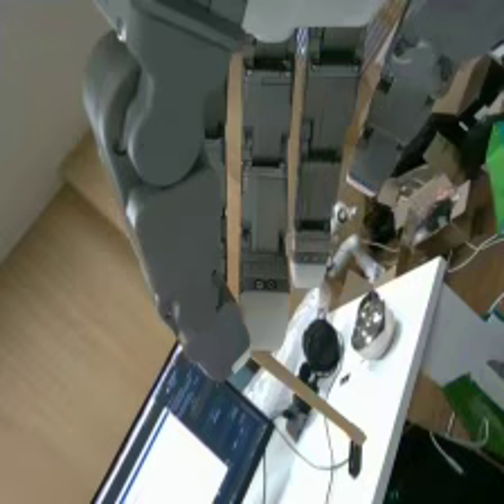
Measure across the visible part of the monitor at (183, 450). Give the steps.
Real size: about 32.9 cm
Opposite edges: (133, 423), (248, 485)
Apparent size = sqrt((248 - 133)^2 + (485 - 423)^2) = 131 px
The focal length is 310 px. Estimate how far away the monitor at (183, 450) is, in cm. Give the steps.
Distance = focal length * real size / apparent size = 310 * 32.9 / 131 = 77.9 cm
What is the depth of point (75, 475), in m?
2.161
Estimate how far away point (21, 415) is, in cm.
218.6
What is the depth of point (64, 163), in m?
2.445
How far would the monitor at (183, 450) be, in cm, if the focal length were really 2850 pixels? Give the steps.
Distance = focal length * real size / apparent size = 2850 * 32.9 / 131 = 715.8 cm
